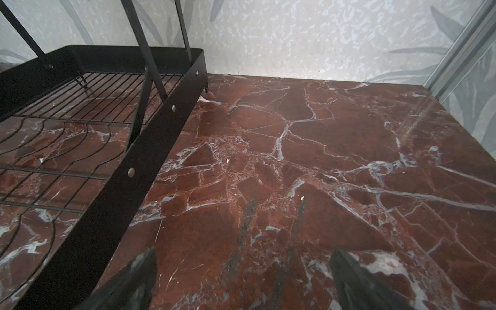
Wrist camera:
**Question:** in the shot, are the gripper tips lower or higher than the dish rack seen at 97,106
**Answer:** lower

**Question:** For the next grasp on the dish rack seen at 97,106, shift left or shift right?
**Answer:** left

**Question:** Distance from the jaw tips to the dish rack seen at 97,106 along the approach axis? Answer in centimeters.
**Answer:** 27

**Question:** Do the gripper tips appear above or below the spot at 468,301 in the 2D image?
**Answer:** above

